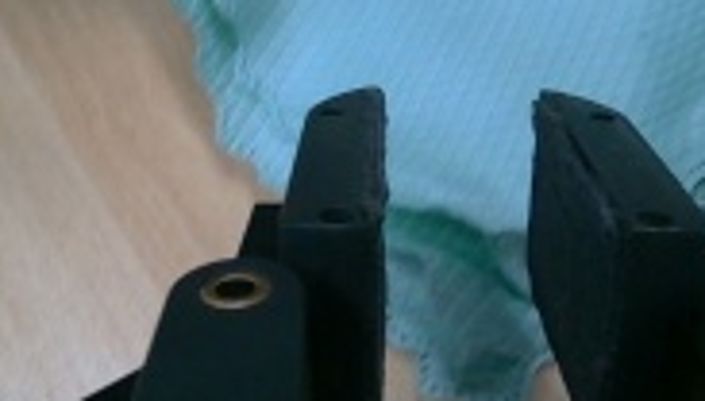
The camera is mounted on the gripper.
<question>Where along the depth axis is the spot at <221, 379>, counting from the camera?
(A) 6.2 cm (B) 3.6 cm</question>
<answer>A</answer>
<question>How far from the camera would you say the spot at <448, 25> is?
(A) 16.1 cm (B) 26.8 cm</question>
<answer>A</answer>
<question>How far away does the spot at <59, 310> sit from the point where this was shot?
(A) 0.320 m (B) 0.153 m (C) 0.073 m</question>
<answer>B</answer>
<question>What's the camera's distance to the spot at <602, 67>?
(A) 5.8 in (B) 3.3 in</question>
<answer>A</answer>
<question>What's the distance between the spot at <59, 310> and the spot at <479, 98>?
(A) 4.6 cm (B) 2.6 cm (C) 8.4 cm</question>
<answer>C</answer>
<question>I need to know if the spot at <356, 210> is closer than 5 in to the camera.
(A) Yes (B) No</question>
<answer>A</answer>
